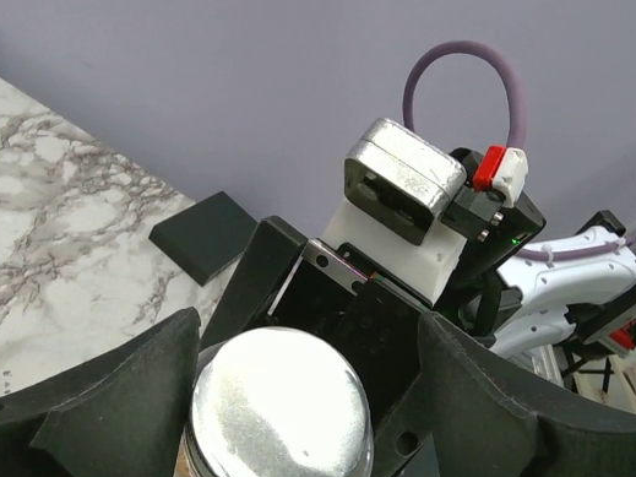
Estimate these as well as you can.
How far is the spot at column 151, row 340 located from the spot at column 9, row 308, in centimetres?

45.9 cm.

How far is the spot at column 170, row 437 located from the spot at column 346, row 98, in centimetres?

59.7 cm.

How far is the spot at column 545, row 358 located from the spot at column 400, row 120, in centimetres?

59.1 cm.

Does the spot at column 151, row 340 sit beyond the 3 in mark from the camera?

Yes.

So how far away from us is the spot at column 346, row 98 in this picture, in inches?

26.1 in.

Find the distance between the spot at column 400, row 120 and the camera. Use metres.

0.660 m.

